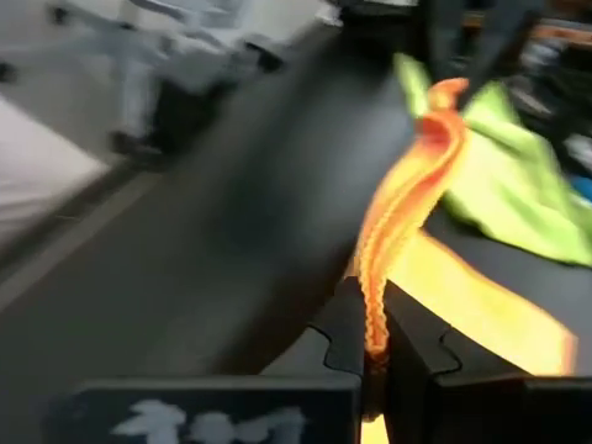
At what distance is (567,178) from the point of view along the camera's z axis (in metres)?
0.537

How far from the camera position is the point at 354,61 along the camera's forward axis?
0.444 metres

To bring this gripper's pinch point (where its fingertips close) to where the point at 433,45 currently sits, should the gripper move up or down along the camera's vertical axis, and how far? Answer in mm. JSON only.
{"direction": "up", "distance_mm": 122}

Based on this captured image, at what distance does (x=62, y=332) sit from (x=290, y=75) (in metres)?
0.279

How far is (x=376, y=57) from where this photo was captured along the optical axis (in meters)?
0.482

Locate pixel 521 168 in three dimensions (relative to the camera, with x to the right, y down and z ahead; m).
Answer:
(0.271, -0.065, 0.460)

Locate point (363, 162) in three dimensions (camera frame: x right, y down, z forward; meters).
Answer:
(0.058, -0.051, 0.338)

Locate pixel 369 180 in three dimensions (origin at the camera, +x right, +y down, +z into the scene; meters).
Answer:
(0.061, -0.034, 0.327)

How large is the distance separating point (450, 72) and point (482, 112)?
1.077 ft

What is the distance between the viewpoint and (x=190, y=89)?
226mm

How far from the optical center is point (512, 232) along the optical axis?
38.0 cm

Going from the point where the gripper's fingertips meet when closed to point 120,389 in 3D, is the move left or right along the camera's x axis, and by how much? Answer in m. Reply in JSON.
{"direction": "left", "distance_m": 0.034}

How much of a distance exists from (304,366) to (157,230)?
0.569 feet

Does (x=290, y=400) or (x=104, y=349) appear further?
(x=104, y=349)

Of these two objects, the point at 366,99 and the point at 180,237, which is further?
the point at 366,99

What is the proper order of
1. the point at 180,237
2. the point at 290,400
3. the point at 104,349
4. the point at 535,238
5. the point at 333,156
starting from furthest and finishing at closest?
the point at 535,238, the point at 333,156, the point at 180,237, the point at 104,349, the point at 290,400

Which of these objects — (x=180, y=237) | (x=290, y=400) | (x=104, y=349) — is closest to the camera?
(x=290, y=400)

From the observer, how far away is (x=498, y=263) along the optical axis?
13.52 inches

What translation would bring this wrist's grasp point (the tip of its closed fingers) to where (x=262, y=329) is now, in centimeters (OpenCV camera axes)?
(-3.6, 3.7, 10.0)

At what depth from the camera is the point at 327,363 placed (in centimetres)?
6.1

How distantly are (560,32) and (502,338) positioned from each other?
8.03 inches

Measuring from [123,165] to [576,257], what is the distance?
44.5 centimetres

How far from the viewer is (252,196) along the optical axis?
0.260 meters

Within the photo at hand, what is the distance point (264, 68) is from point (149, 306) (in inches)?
9.49

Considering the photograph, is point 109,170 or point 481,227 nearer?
point 109,170

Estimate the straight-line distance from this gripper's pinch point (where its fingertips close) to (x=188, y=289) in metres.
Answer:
0.121

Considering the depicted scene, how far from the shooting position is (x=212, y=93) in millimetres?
242
